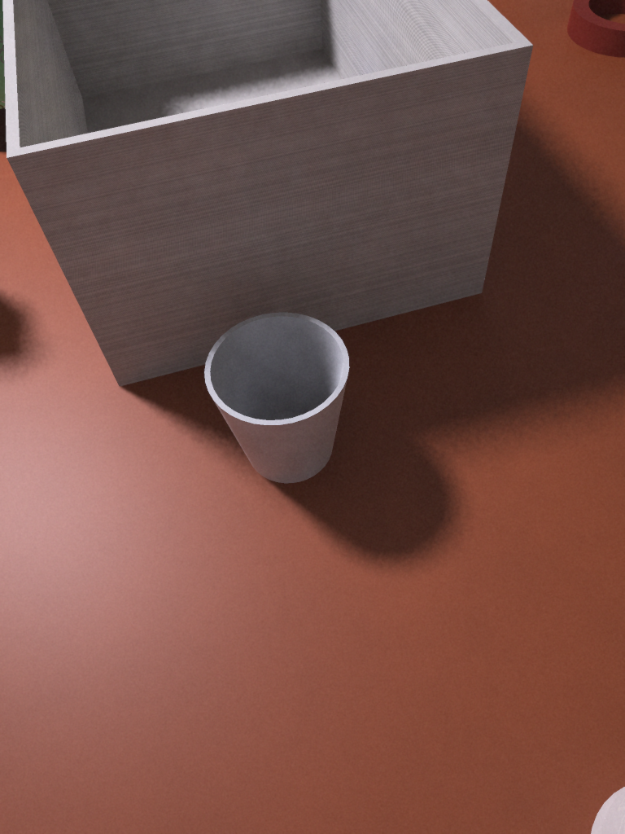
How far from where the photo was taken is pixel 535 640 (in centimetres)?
32.7

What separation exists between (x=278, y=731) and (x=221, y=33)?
2.028ft

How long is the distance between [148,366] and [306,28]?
0.432 metres

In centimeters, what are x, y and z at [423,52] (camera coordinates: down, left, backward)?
(-24.5, -7.5, -44.0)

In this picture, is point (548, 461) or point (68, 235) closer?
point (68, 235)

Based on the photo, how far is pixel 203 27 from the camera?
2.055 feet

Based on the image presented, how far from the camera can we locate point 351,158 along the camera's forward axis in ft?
1.144

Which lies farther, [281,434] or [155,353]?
[155,353]

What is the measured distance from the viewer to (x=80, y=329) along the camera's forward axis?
0.469 metres

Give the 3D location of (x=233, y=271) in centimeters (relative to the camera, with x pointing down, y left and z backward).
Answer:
(-8.6, 4.6, -38.7)

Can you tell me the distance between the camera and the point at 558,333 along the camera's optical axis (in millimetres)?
440

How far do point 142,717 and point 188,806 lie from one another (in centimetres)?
4.6

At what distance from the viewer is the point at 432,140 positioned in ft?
1.162

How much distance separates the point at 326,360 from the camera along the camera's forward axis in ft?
1.195

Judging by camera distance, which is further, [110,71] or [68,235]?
[110,71]

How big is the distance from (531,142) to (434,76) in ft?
0.917

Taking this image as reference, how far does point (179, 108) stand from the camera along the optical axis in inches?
24.60

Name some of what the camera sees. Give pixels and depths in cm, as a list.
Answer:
- cup (278, 387): 39.6 cm
